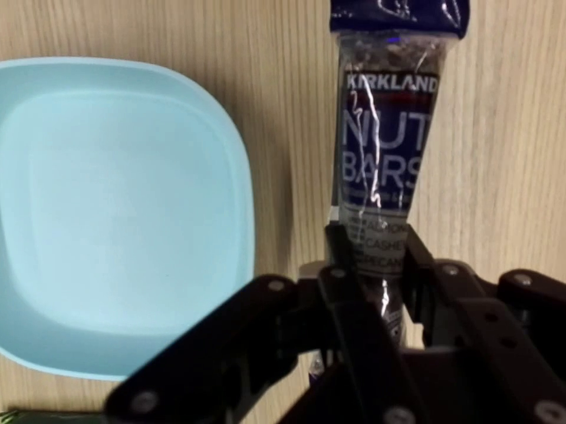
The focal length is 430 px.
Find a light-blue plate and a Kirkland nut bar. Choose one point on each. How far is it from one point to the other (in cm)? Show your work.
Light-blue plate: pixel (116, 206), depth: about 27.1 cm
Kirkland nut bar: pixel (387, 133), depth: about 13.5 cm
Gap across the image: about 14.2 cm
Depth gap = 27.1 - 13.5 = 13.6 cm
Straight-line distance = sqrt(gap across the image^2 + depth gap^2) = sqrt(14.2^2 + 13.6^2) = 19.7 cm
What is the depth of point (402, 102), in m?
0.131
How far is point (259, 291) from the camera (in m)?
0.117
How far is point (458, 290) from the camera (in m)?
0.113
